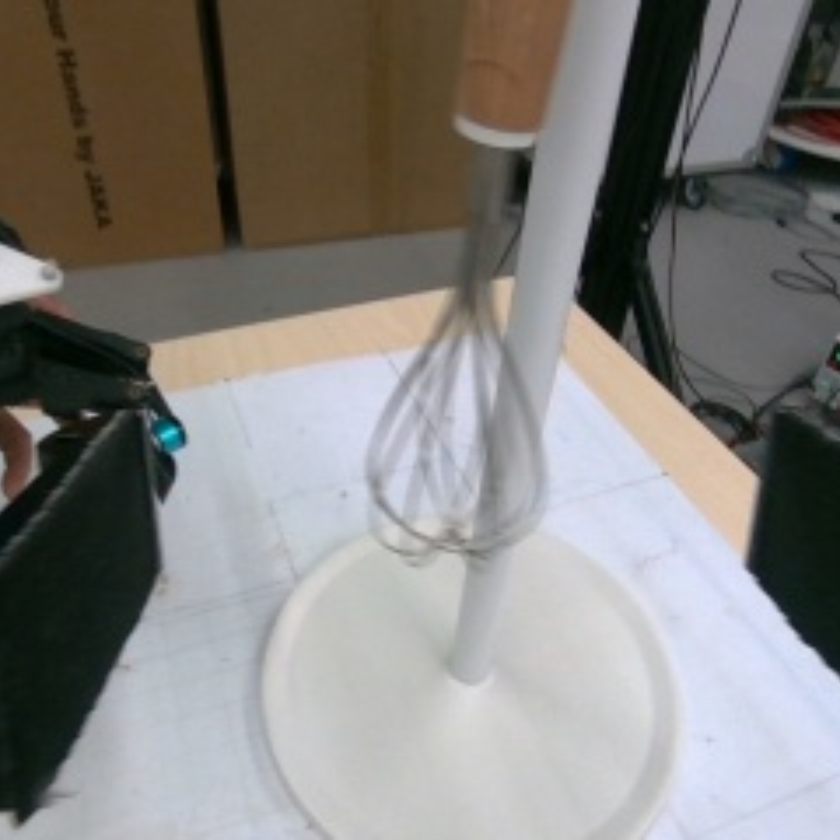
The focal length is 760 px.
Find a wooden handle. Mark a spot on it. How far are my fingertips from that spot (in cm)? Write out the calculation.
Where the fingertips would meet: pixel (433, 463), depth: about 11.2 cm
Wooden handle: pixel (505, 50), depth: about 12.7 cm
Forward = object depth - fingertip depth = 12.7 - 11.2 = 1.5 cm
Right of the fingertips: about 1.3 cm
Down from the fingertips: about -6.9 cm
Total distance = sqrt(forward^2 + right^2 + down^2) = sqrt(1.5^2 + 1.3^2 + (-6.9)^2) = 7.2 cm
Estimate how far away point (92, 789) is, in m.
0.349
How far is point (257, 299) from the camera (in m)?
2.011
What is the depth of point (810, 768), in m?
0.358
